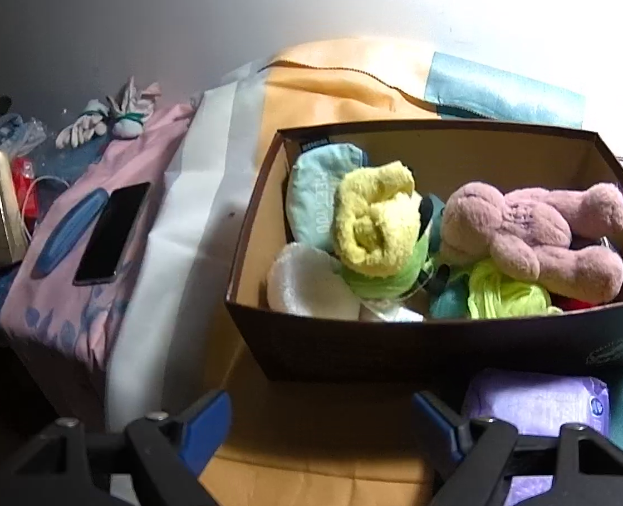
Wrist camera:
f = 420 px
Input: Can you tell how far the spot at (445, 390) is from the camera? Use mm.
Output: Measured from the camera, the spot at (445, 390) is 291 millimetres away.
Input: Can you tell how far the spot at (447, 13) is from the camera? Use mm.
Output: Measured from the camera, the spot at (447, 13) is 494 millimetres away.
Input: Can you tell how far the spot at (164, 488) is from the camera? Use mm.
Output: Measured from the camera, the spot at (164, 488) is 64 millimetres away.
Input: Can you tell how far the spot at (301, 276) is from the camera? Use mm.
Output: Measured from the camera, the spot at (301, 276) is 296 millimetres away.
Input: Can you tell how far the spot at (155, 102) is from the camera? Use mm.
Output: Measured from the camera, the spot at (155, 102) is 716 millimetres away.
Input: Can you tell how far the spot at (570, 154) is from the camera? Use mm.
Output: Measured from the camera, the spot at (570, 154) is 354 millimetres away.
